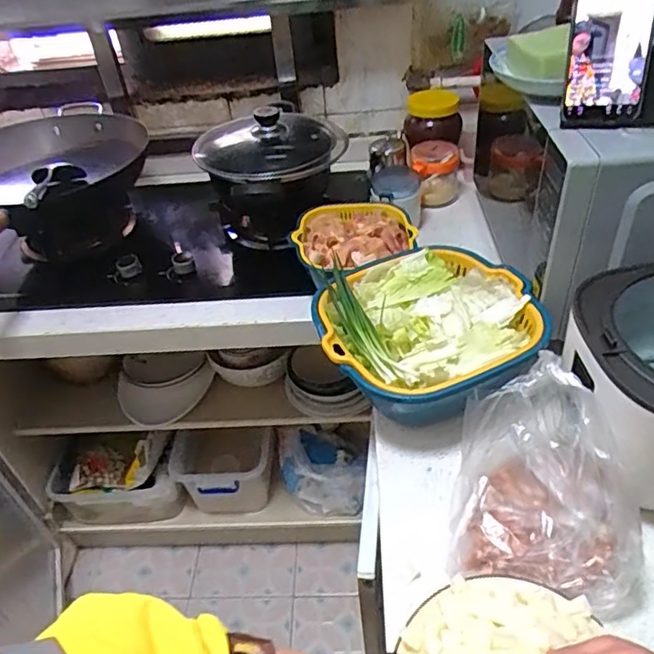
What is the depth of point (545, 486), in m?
0.46
